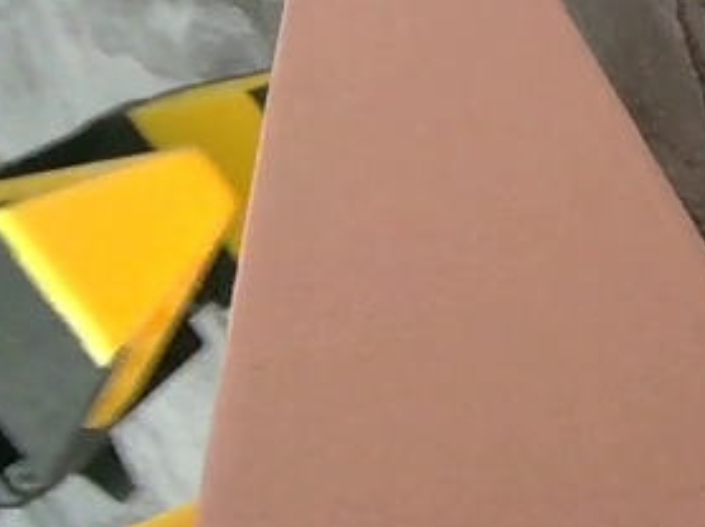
what depth is point 493,262 at -> roughly 8.5 centimetres
Less than 46 centimetres from the camera: is that where point 1,231 is? Yes or no? -> yes
In this picture, how far from the camera is point 437,46? -> roughly 12.4 centimetres
How much is the distance from point 49,244 to point 503,19? -> roughly 10.0 centimetres
I'd like to know the distance between point 1,231 and point 437,46. -> roughly 10.1 centimetres
